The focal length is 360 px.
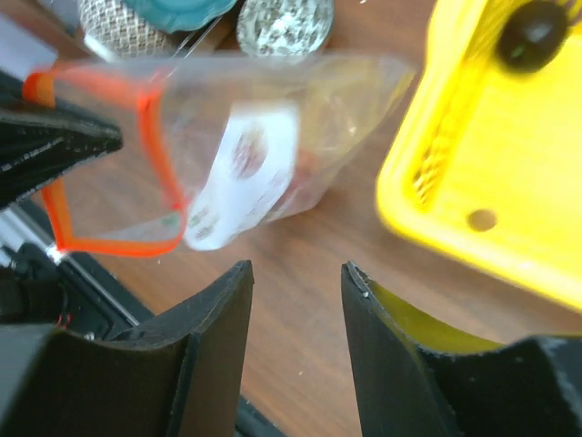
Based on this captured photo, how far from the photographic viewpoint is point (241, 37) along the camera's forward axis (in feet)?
1.387

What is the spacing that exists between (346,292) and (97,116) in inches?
6.75

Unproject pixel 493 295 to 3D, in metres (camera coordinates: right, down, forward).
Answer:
(0.209, 0.076, 0.380)

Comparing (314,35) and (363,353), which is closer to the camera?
(363,353)

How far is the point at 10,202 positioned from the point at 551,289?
27.0cm

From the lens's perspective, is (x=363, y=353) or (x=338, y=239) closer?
(x=363, y=353)

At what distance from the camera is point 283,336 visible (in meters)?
0.431

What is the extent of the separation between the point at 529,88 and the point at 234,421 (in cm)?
44.2

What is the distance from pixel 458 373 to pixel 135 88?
0.165 m

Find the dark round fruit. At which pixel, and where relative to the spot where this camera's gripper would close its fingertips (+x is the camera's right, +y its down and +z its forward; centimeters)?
(527, 37), offset (22.4, -19.8, 19.3)

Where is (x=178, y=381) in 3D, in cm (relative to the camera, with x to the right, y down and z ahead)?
(-2.0, 2.7, 6.0)

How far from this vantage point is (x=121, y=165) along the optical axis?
512mm

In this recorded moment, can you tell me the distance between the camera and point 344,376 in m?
0.410

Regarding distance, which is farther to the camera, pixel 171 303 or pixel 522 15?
pixel 171 303

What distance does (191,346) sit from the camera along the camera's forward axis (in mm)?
68

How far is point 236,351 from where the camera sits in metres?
0.113

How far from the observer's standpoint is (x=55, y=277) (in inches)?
20.04

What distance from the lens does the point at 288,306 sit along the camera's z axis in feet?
1.422
